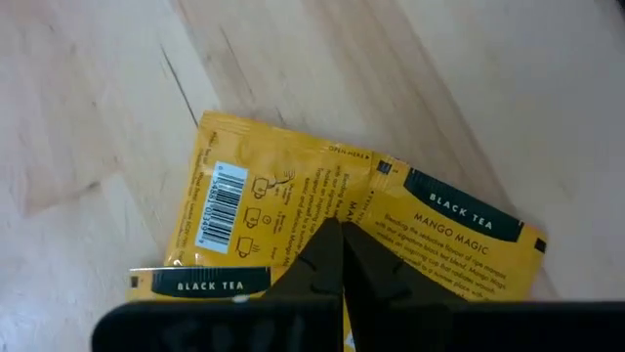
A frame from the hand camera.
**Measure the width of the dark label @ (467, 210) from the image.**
0.010 metres

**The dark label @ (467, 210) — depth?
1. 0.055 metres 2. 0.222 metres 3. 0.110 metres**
3. 0.110 metres

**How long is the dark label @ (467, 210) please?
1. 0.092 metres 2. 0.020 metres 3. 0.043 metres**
3. 0.043 metres

